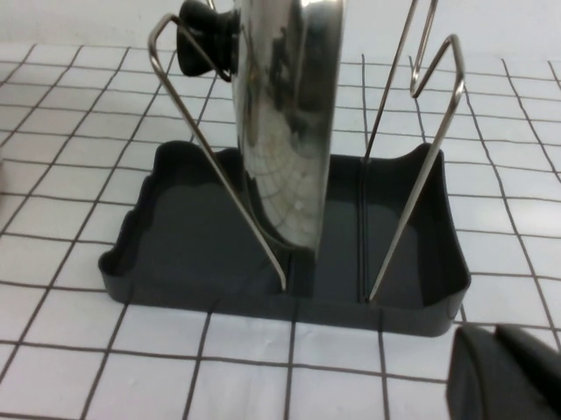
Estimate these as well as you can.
Check whether the camera can see a rack. Return a boolean. True
The lid located at <289, 122> is it farther from camera than the point at <21, 179>? Return a boolean. Answer 'not visible' if you can't see it. False
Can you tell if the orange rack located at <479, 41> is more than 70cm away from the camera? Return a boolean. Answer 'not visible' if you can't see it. not visible
Depth reading at the point at <301, 283>? (Unit: centimeters) 33.2
From this vantage point, how far off is the point at <276, 125>? (Unit: centimeters) 20.0
